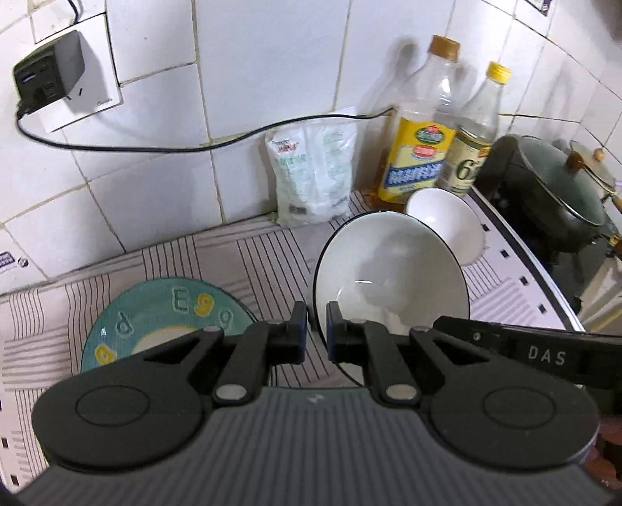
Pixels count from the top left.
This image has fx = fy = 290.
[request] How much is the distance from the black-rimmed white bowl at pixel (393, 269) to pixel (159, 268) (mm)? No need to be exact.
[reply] 290 millimeters
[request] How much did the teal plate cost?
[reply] Can't tell from the photo.
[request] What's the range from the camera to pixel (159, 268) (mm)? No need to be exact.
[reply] 338 millimeters
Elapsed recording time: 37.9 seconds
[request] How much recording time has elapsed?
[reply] The elapsed recording time is 37.9 seconds.
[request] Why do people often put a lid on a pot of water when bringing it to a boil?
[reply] A lid traps heat and steam, so the water boils faster.
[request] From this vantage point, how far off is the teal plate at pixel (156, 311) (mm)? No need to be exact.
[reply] 277 millimeters
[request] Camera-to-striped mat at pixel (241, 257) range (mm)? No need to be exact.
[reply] 363 millimeters
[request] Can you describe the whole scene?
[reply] A black gripper faces a tiled kitchen corner where a teal plate and two white bowls sit on a patterned mat. Two bottles and a white plastic packet stand against the wall, and a dark pot with a glass lid is on the right. A black cable runs along the wall from a plug on the left.
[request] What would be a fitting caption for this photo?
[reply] A black gripper reaches toward dishes on a kitchen counter.
